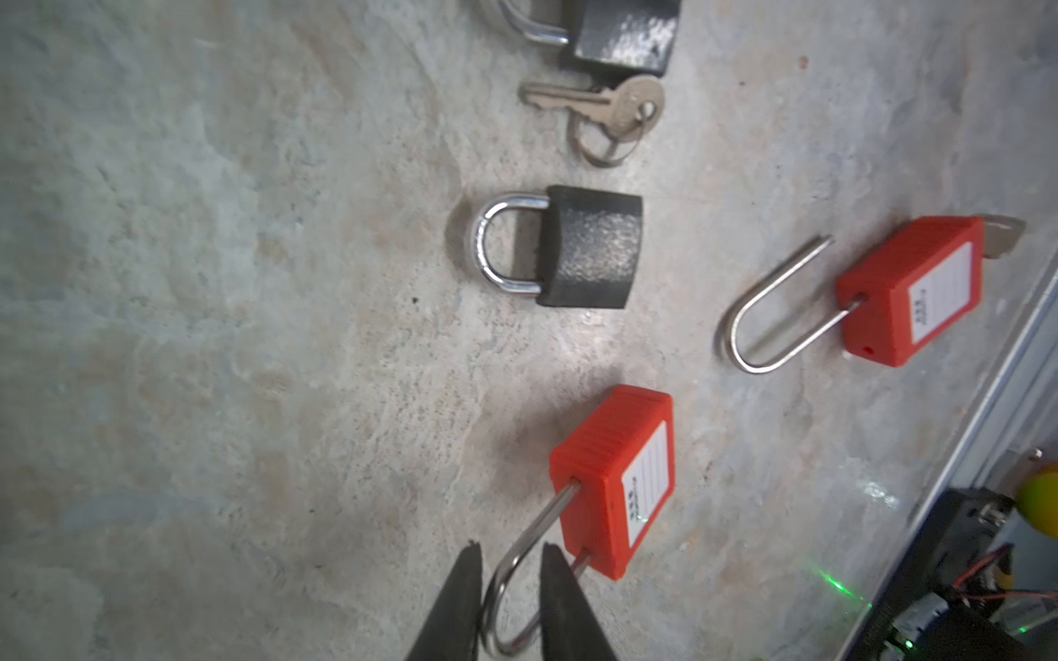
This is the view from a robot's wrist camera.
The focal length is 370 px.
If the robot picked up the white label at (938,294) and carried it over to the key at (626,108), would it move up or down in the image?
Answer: Up.
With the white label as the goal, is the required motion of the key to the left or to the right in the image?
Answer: Right.
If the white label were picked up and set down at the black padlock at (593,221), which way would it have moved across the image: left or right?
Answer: Left.
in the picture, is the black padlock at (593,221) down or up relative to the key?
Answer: Down.
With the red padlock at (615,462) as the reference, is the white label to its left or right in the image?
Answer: Right.
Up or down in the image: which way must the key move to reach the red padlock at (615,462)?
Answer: Down.
